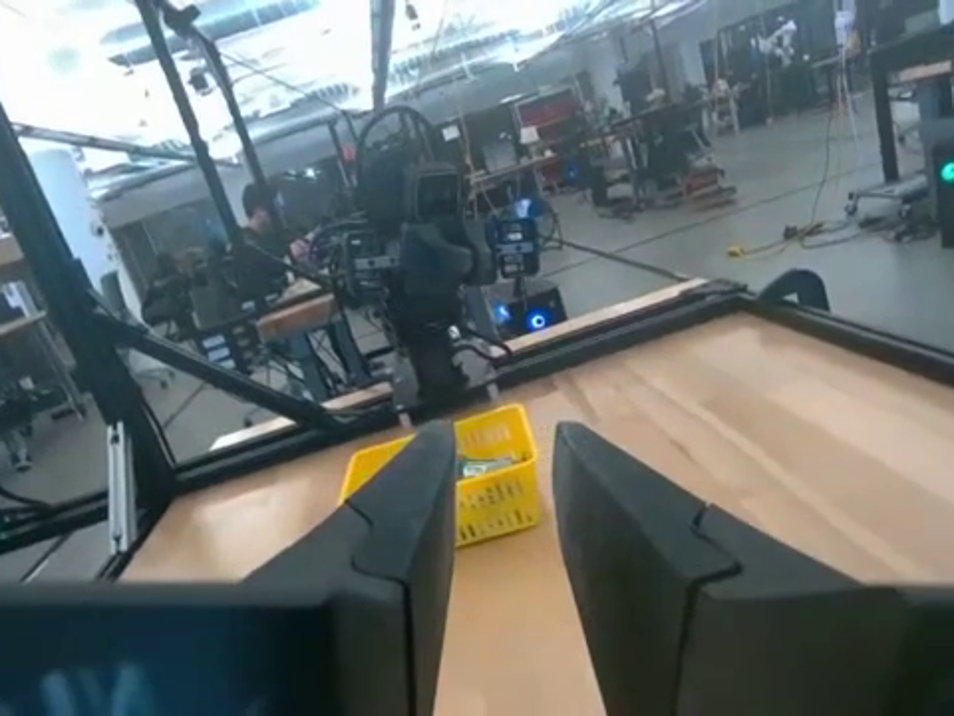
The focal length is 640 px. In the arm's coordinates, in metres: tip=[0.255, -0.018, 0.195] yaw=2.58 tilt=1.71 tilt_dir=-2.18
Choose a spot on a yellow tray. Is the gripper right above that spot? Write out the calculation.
Yellow tray: at (497, 496)
Going straight down, the gripper lands: below the image
Offset right in the image ~ -0.022 m
Offset up in the image ~ 0.323 m
Image right, in the arm's axes = (cos(yaw), sin(yaw)) = (cos(2.58), sin(2.58)) = (-0.846, 0.533)
Image up, in the arm's axes = (-sin(yaw), cos(yaw)) = (-0.533, -0.846)
Move = offset right * image right + offset up * image up = -0.022 * (-0.846, 0.533) + 0.323 * (-0.533, -0.846) = (-0.154, -0.285) m
New position = tip + move = (0.255, -0.018) + (-0.154, -0.285) = (0.101, -0.303) m
Distance to move = sqrt((-0.154)**2 + (-0.285)**2) = 0.324 m
Lined up (within 0.02 m)? 0.324 >= 0.02, so no
